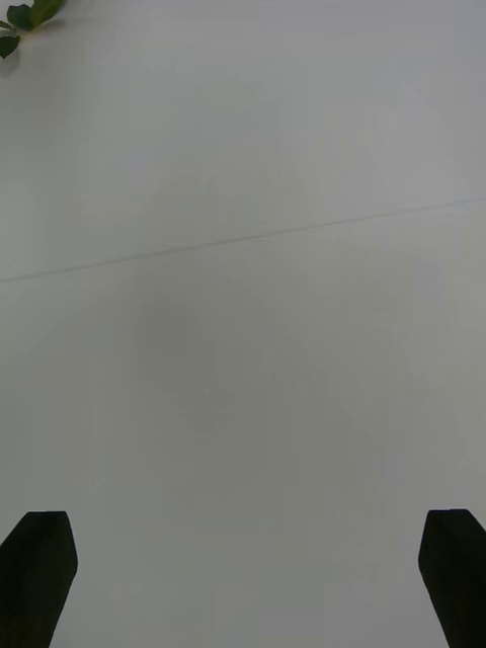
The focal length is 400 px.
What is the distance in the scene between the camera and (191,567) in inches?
11.55

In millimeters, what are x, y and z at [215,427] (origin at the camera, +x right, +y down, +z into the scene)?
(-18, 83, 321)

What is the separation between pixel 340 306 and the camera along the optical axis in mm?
341

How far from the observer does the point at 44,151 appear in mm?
424

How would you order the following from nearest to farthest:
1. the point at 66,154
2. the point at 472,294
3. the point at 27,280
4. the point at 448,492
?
the point at 448,492, the point at 472,294, the point at 27,280, the point at 66,154

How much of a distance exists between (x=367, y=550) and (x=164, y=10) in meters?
0.599

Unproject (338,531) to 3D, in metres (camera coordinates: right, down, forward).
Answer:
(0.074, 0.151, 0.291)

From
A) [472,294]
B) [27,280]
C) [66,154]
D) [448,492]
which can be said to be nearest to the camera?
[448,492]

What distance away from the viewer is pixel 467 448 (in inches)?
11.75

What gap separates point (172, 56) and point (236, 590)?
0.529 meters

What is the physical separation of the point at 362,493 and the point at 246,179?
0.296 m

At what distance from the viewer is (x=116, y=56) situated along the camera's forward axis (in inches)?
17.95

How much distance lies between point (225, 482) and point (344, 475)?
0.092 meters

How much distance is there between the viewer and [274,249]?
36.3 centimetres

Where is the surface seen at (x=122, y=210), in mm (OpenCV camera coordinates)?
(-114, -114, 392)

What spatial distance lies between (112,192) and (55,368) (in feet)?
0.596

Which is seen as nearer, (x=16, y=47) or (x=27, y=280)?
(x=27, y=280)

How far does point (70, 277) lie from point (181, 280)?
108 mm

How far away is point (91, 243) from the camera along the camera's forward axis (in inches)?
15.11

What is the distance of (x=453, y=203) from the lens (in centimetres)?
35.9

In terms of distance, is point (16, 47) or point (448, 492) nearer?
point (448, 492)

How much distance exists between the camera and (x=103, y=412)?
1.096 ft

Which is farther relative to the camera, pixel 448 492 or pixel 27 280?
pixel 27 280
